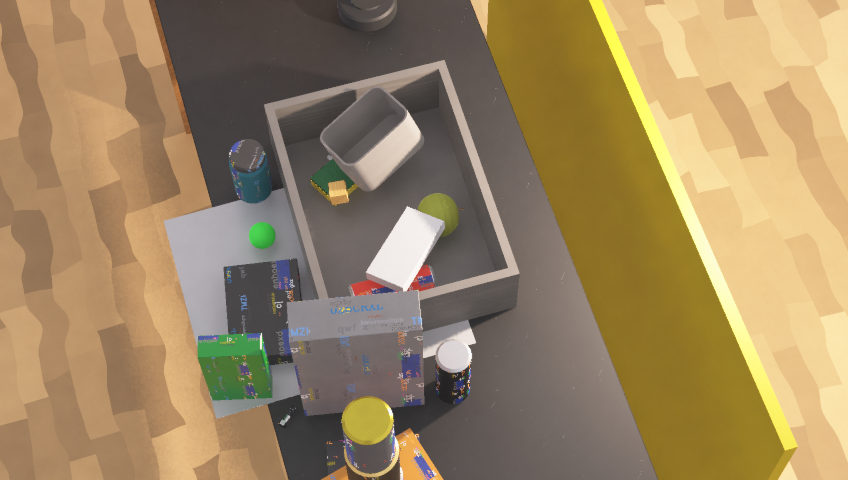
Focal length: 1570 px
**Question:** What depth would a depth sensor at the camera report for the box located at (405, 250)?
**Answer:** Approximately 2.42 metres

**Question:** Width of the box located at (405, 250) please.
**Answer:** Approximately 0.07 metres

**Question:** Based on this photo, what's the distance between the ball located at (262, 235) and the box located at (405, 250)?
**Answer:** Approximately 0.24 metres

